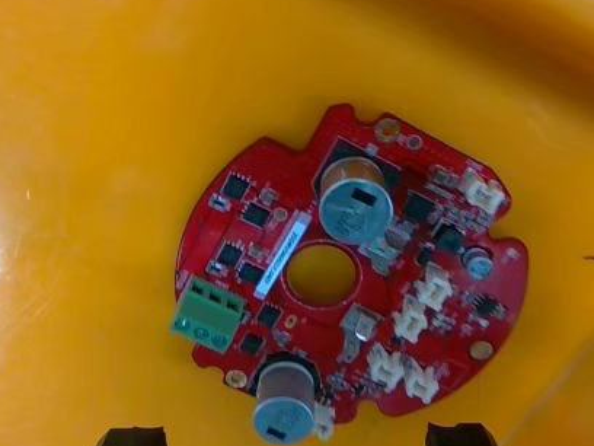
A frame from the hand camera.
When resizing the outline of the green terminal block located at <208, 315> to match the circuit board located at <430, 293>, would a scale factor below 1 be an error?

Yes

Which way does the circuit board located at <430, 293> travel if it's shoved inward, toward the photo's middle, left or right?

Left

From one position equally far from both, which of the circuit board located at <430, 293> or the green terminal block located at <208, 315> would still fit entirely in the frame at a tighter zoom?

The green terminal block

